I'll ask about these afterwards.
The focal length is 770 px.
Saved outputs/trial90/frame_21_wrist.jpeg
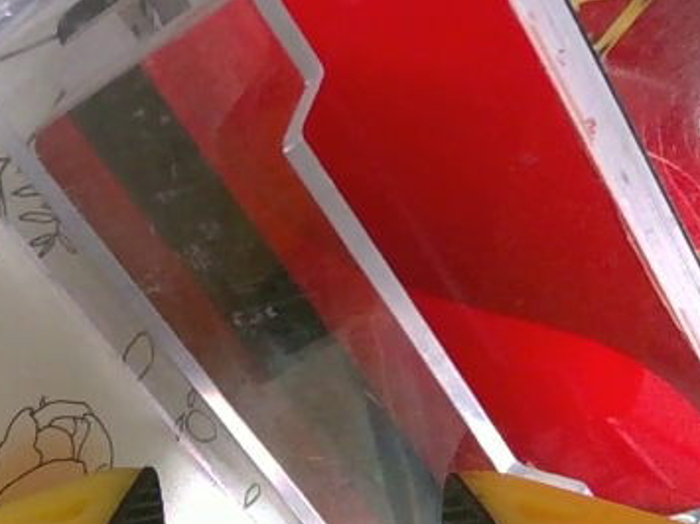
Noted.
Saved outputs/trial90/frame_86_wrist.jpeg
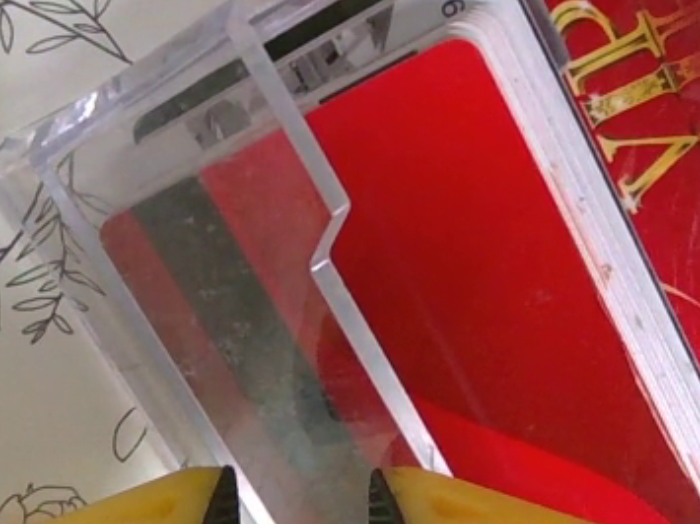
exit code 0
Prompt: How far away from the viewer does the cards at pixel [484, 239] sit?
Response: roughly 86 mm

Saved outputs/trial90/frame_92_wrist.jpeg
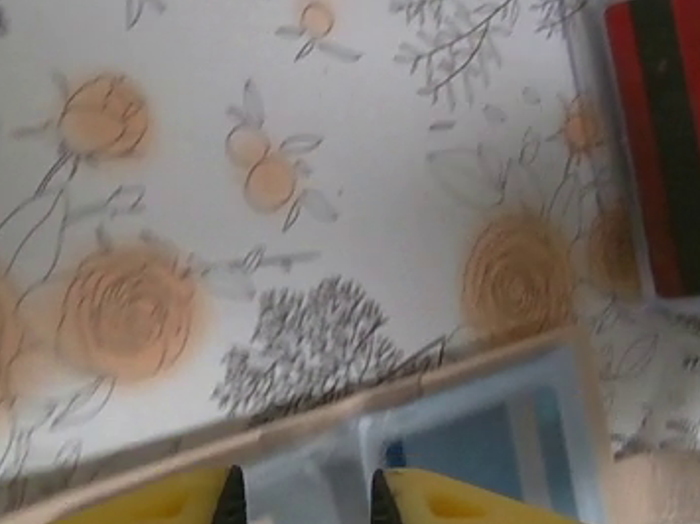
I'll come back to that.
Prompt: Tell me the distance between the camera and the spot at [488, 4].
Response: roughly 210 mm

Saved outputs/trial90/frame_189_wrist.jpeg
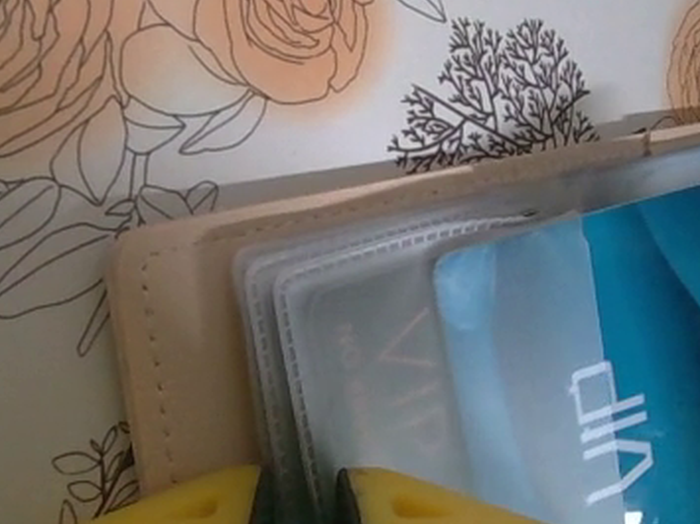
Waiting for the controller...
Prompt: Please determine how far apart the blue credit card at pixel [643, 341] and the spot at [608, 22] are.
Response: roughly 60 mm

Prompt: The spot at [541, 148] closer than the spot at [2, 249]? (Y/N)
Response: N

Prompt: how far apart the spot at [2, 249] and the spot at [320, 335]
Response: roughly 40 mm

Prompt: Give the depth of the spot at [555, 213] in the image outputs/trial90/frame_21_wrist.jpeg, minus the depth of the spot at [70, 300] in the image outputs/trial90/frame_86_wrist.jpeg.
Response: -21 mm

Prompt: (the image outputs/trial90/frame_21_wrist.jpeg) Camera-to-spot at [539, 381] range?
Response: roughly 93 mm

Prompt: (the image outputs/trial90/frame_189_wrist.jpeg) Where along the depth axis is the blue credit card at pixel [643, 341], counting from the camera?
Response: roughly 120 mm

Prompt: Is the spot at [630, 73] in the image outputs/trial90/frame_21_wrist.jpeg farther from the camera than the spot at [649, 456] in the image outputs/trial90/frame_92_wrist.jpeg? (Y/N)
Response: N

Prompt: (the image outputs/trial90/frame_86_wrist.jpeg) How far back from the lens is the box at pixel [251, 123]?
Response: roughly 85 mm

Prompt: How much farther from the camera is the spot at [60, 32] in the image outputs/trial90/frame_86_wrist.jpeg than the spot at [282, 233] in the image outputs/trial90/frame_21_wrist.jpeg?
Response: 22 mm

